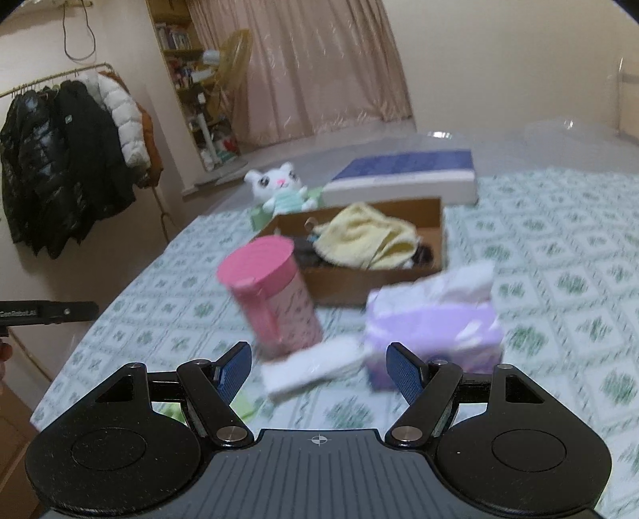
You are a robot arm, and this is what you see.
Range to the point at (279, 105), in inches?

From where the picture was taken, the point at (279, 105) is about 79.4 inches away.

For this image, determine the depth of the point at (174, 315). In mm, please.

From the lens, the point at (174, 315) is about 522 millimetres away.

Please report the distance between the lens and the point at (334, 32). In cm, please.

The distance from the camera to the point at (334, 32) is 159.1 centimetres.

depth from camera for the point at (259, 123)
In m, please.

Along the camera's viewing axis, the point at (259, 123) is 2.125 metres out.

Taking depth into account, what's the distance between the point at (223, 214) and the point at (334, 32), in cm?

The 3D distance between the point at (223, 214) and the point at (334, 32) comes to 171.5 centimetres.

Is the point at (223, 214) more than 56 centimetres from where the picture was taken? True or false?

True

